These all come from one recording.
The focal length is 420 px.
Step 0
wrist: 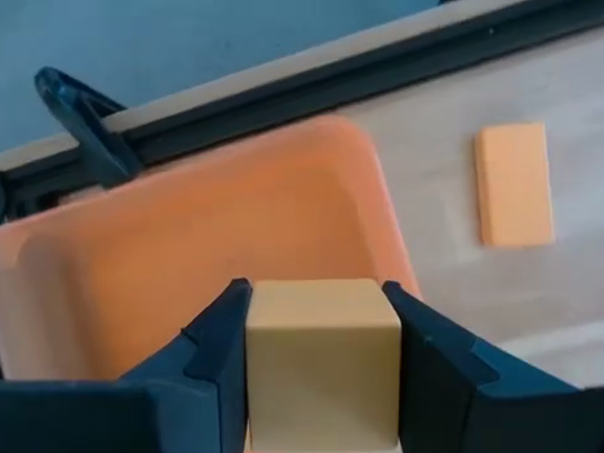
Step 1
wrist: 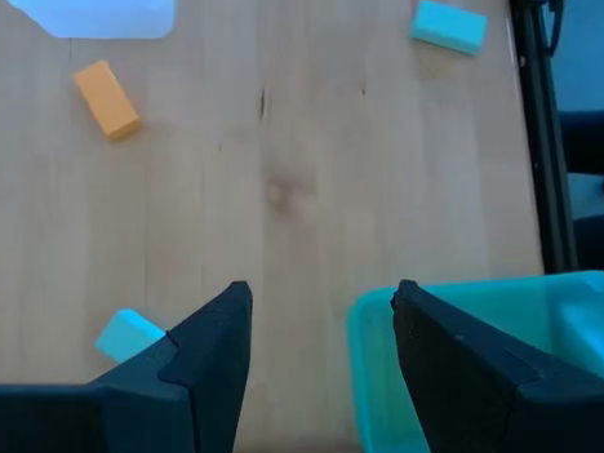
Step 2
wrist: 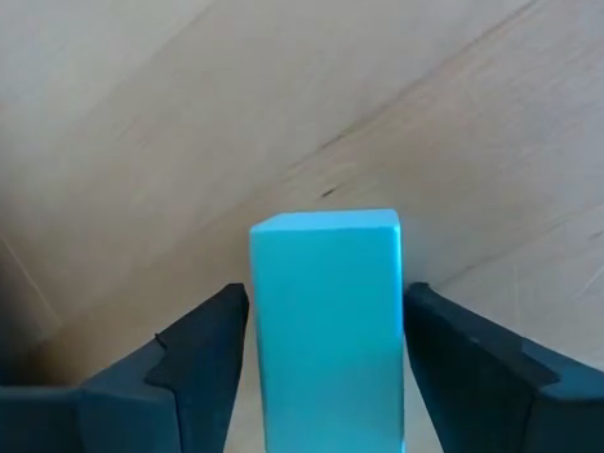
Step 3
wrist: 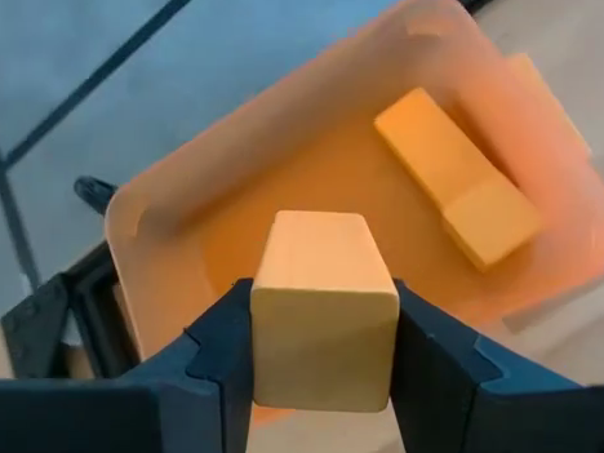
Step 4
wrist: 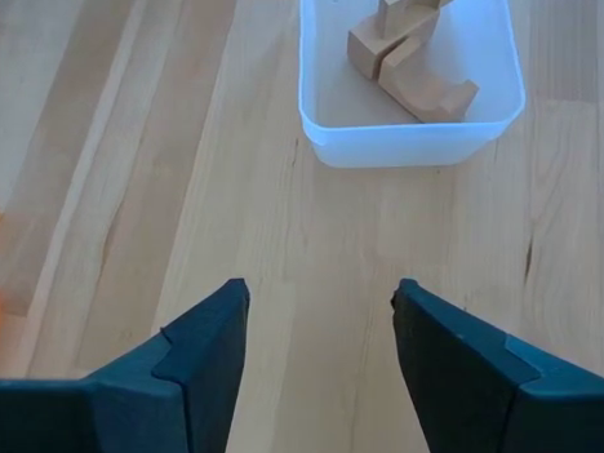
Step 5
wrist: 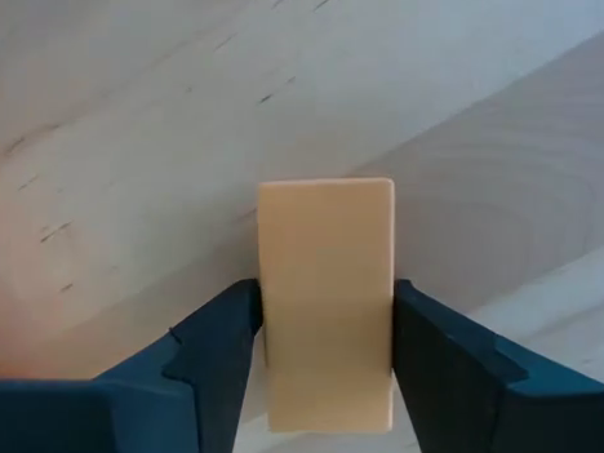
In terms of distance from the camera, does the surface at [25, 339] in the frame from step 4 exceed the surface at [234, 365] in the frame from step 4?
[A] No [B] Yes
B

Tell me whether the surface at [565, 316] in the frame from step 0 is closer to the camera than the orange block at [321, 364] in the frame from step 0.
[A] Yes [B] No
B

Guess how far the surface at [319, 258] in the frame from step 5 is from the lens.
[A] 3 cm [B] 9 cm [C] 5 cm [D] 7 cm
B

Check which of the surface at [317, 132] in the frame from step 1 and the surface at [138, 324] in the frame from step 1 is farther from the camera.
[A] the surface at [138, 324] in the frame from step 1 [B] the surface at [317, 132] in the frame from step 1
B

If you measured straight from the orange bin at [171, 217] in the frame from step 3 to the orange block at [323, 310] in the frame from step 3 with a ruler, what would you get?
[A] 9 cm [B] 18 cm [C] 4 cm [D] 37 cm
B

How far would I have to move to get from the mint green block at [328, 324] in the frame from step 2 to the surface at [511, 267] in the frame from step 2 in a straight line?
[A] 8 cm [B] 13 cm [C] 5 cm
C

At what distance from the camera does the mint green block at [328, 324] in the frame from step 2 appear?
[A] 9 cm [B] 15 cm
A

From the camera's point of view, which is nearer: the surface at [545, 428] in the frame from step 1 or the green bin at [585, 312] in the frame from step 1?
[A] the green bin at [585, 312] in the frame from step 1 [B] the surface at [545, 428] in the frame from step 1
B

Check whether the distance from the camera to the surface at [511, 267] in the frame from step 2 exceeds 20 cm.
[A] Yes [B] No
B

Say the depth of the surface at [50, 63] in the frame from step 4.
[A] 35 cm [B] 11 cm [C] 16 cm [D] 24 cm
A

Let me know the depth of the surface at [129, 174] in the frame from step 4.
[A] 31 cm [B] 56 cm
A

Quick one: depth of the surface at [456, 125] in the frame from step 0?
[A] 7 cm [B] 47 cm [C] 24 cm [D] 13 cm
C

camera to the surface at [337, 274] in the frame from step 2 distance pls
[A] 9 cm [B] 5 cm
A

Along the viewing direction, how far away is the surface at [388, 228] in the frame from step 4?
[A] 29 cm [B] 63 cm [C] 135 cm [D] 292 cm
A

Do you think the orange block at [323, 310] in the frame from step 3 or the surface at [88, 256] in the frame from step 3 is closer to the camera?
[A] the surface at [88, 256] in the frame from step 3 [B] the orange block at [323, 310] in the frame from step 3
B

